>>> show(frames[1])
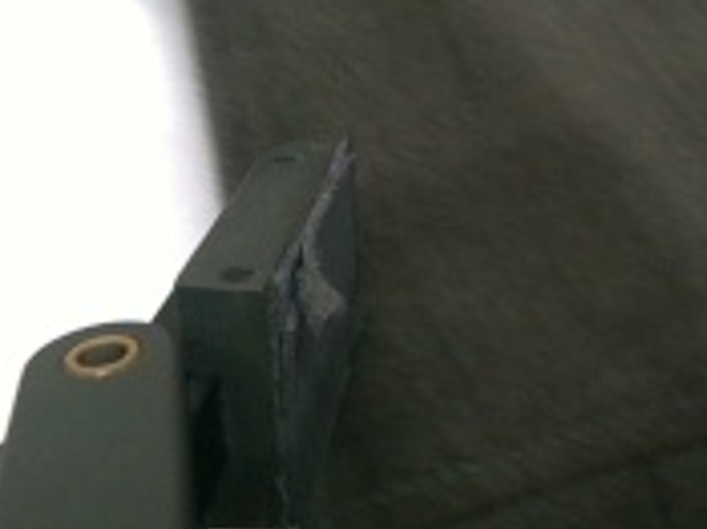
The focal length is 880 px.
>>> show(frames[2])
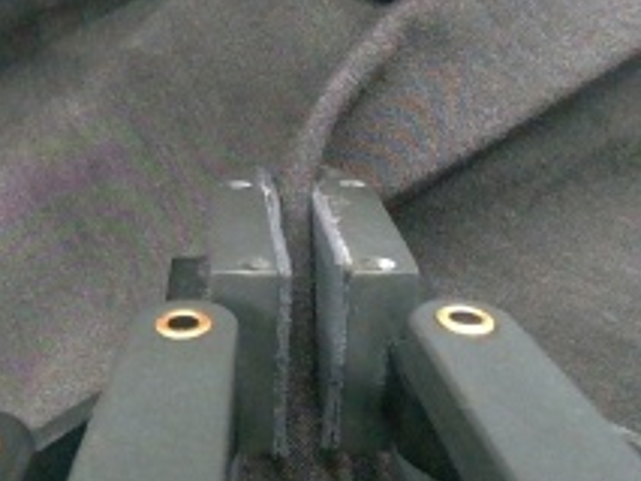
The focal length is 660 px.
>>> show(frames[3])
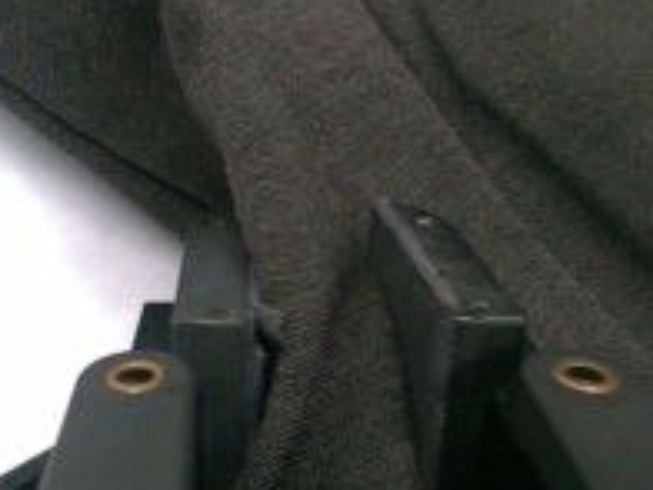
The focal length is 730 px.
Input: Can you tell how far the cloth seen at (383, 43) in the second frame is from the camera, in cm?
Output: 15.9 cm
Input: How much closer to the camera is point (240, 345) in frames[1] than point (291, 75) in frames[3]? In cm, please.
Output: 2.6 cm
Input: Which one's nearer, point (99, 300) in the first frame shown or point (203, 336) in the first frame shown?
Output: point (203, 336) in the first frame shown
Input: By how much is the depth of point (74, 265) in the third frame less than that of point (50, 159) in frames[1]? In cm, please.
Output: 3.3 cm
